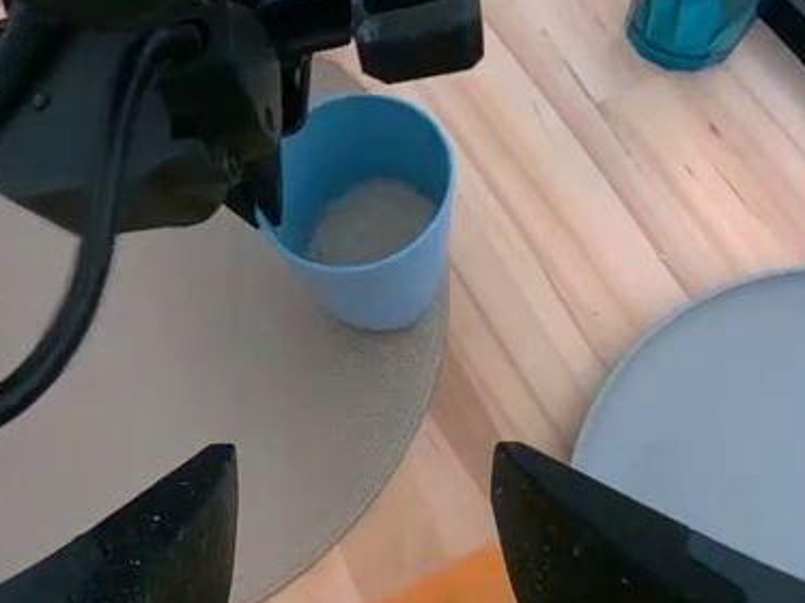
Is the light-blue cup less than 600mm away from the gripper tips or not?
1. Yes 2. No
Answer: 1
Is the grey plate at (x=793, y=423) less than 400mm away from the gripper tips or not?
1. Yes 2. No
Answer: 1
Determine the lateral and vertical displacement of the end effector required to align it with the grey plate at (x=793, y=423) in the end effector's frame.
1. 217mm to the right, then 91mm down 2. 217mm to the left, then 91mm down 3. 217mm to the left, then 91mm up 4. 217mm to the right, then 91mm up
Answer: 1
